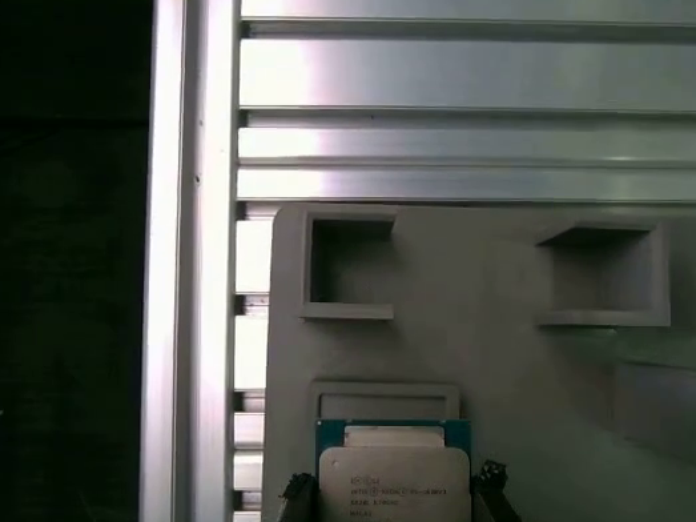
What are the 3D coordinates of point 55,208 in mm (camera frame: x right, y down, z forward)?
(-596, -107, 1088)

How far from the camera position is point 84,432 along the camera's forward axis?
1.03 meters

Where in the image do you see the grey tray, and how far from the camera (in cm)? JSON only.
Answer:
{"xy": [509, 376], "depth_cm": 21.0}

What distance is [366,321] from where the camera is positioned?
21.4 cm

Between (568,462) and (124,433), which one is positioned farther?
(124,433)

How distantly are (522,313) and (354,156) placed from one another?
0.316 feet

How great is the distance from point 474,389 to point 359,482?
79 mm

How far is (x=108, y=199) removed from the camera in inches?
42.77

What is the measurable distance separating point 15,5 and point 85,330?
698 mm

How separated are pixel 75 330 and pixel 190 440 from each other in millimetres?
972

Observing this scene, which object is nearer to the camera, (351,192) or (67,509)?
(351,192)

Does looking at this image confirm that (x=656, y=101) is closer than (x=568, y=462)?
No

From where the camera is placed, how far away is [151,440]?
0.702 ft

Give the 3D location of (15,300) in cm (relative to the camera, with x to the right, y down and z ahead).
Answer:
(-67.2, 8.0, 106.9)

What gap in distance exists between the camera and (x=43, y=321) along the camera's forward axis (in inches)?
41.81

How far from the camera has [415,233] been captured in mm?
218

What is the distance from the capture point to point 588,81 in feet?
0.76

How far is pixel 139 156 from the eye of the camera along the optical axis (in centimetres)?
109.5
